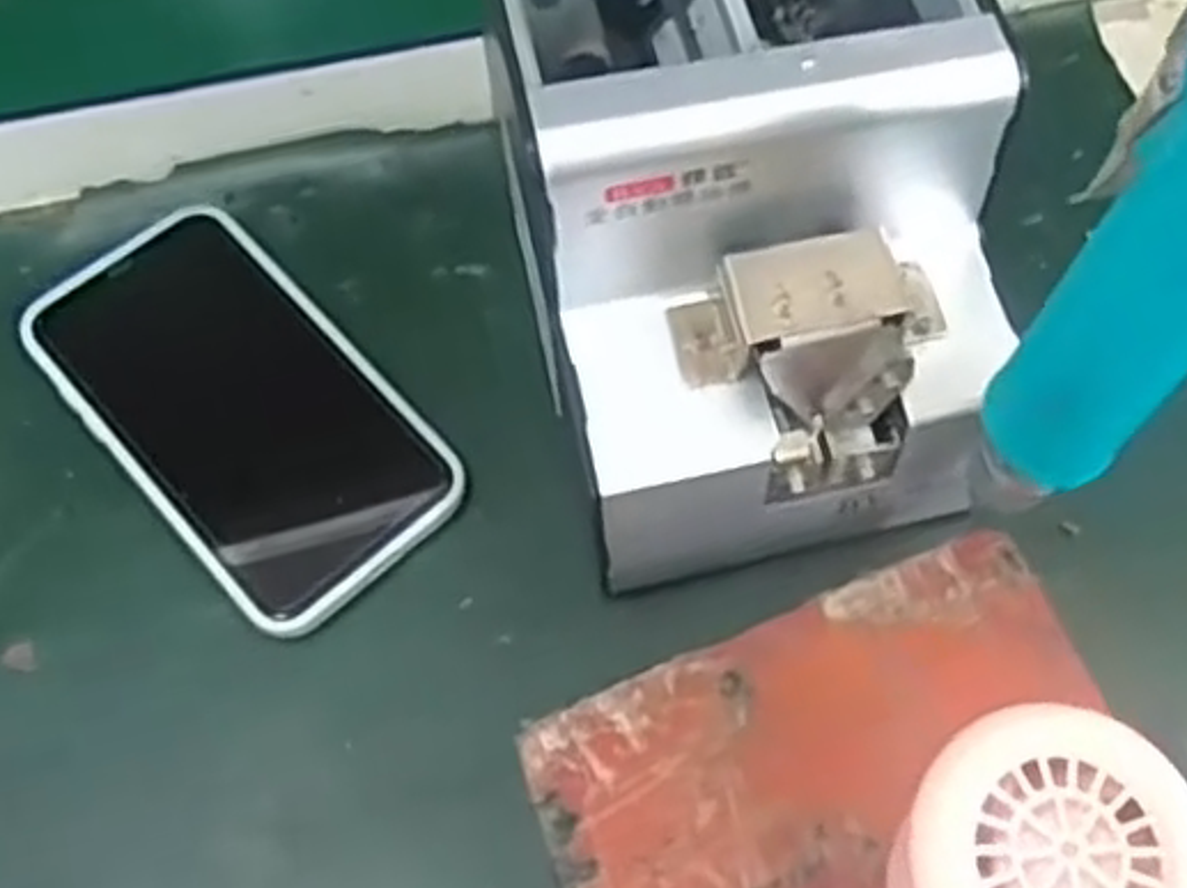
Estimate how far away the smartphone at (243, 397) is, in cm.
42.6
